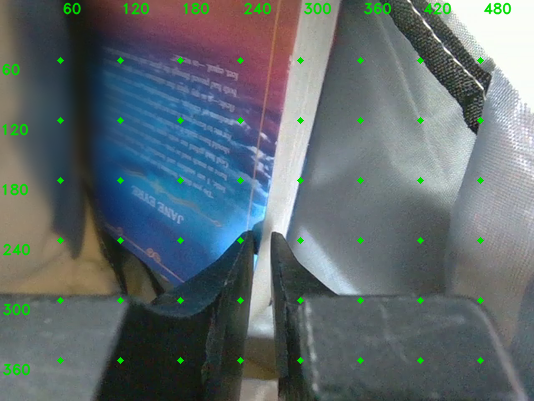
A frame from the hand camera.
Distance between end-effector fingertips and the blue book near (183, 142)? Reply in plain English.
It measures 5.7 centimeters.

